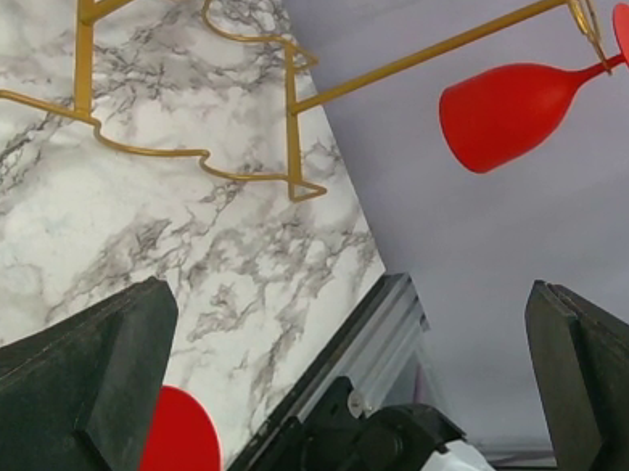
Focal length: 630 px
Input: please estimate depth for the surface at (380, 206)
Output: The depth is 83.4 cm.
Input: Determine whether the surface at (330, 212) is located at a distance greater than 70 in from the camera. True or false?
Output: false
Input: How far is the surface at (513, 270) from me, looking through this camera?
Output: Around 78.0 cm.
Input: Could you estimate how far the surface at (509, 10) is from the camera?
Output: 64.9 cm.
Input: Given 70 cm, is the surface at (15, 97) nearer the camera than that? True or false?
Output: true
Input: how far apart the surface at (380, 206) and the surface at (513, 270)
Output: I get 19.2 cm.
